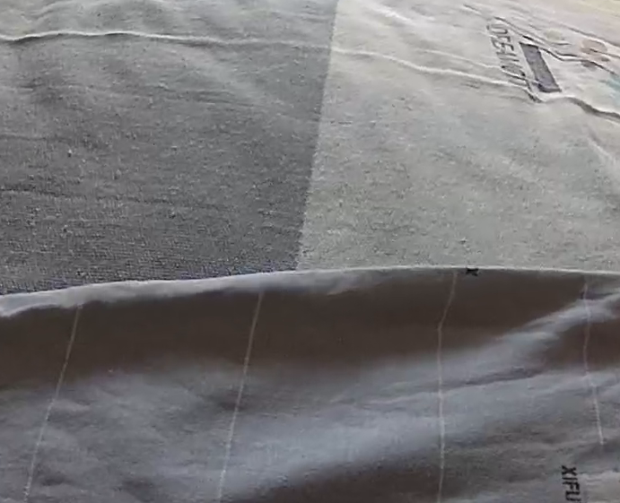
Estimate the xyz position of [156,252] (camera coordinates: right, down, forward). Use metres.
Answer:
(-0.051, -0.001, 0.218)

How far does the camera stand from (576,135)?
0.314 metres

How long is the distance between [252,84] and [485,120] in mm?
111

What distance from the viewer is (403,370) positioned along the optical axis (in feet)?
0.606

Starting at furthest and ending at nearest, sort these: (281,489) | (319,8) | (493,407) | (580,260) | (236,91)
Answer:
(319,8), (236,91), (580,260), (493,407), (281,489)

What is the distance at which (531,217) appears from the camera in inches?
10.05

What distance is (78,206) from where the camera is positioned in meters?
0.234

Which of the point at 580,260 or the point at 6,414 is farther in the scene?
the point at 580,260

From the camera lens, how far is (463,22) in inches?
16.26

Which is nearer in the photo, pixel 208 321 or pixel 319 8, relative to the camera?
pixel 208 321

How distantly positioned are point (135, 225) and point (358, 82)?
14.3 cm

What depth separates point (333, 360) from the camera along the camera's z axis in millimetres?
186

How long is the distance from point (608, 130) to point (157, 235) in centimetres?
24.2

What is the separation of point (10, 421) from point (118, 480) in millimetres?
36

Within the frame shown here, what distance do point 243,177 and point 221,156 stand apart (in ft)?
0.056

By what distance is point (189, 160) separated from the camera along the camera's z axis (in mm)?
256

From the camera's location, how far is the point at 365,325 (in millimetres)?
193

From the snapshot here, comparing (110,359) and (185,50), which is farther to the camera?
(185,50)

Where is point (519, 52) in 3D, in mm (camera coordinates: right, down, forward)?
(124, -129, 393)

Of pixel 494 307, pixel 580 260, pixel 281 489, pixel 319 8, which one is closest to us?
pixel 281 489

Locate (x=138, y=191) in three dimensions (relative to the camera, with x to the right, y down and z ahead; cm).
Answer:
(-6.3, -2.3, 24.0)

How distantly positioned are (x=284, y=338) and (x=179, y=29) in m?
0.230

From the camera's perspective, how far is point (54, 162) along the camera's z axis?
0.825 feet
